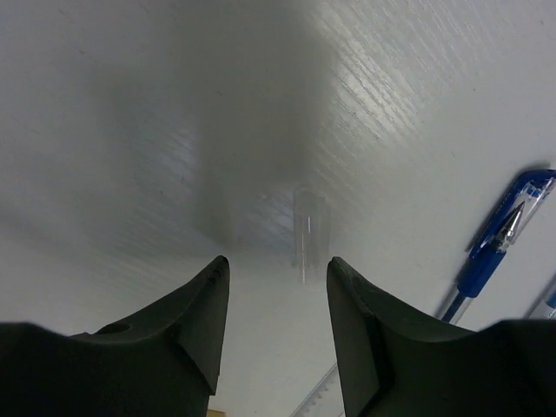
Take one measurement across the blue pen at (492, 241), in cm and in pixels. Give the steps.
Physical span ≈ 1.4 cm
Edge pixels: (482, 234), (506, 251)
Apparent span = sqrt((506 - 482)^2 + (251 - 234)^2) = 29 px
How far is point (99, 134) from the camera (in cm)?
12.0
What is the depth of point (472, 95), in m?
0.121
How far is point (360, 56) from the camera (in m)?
0.111
